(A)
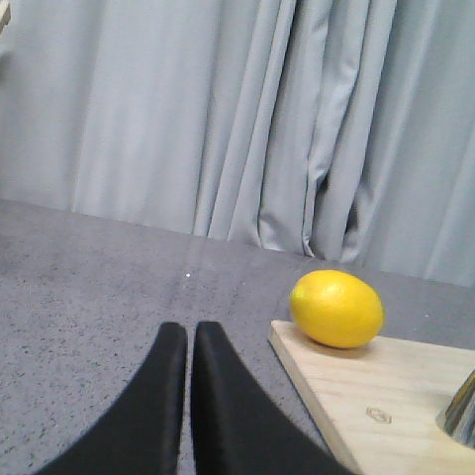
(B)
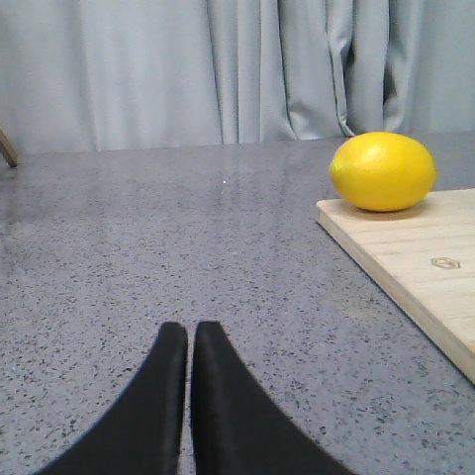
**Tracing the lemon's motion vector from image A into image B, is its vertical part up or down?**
up

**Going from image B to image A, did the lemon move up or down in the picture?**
down

